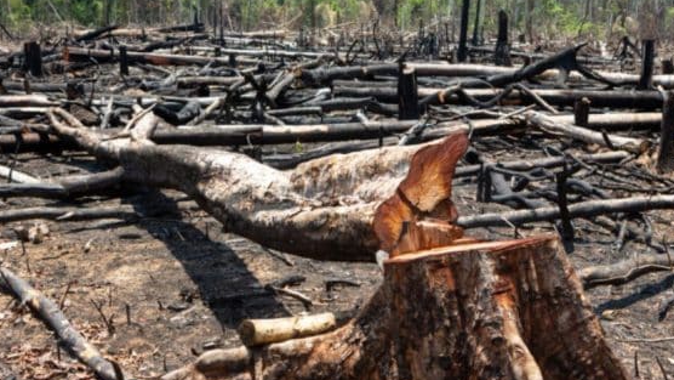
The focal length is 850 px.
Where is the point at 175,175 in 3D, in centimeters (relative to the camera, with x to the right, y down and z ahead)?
(-116, -10, 610)

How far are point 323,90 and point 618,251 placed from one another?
799 cm

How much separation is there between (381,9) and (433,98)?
24506 millimetres

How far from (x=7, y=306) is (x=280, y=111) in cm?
706

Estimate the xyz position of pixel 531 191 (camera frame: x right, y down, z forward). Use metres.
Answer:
(1.79, 0.01, 7.81)

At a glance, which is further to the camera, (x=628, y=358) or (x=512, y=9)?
(x=512, y=9)

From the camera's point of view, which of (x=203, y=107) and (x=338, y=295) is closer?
(x=338, y=295)

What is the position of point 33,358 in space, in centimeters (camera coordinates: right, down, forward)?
(-153, 85, 428)

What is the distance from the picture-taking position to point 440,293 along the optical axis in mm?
2836

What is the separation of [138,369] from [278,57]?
18052mm

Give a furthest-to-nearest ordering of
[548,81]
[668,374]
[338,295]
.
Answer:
1. [548,81]
2. [338,295]
3. [668,374]

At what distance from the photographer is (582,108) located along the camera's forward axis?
34.1 ft

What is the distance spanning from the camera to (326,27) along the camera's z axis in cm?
3574

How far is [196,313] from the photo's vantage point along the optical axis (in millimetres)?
4861

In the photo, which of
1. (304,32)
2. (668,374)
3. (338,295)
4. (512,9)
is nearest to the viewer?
(668,374)

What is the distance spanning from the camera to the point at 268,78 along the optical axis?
1355 cm

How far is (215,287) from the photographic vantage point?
5.33 meters

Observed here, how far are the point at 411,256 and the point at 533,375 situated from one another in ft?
1.91

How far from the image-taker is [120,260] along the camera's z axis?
235 inches

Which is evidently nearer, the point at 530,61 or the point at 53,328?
the point at 53,328

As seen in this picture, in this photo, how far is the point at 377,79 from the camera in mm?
16114

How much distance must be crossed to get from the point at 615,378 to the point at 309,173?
196 centimetres

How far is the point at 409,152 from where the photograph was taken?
3.66m
